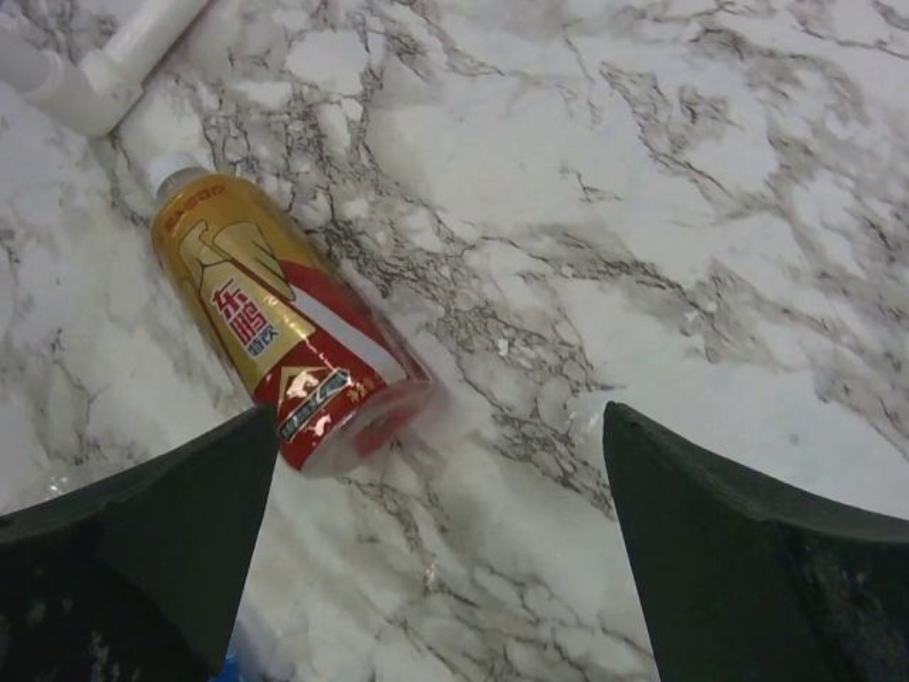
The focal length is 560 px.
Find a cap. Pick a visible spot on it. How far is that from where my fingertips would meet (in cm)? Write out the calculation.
Where the fingertips would meet: at (436, 418), depth ≈ 14.9 cm
Cap: at (172, 162), depth ≈ 28.0 cm
Forward = object depth − fingertip depth = 28.0 − 14.9 = 13.1 cm
Right of the fingertips ≈ -13.9 cm
Down from the fingertips ≈ -11.2 cm
Distance = √(forward² + right² + down²) = √(13.1² + (-13.9)² + (-11.2)²) = 22.1 cm
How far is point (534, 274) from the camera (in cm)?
27.2
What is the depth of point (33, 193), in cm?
36.8
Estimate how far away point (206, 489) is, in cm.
10.9
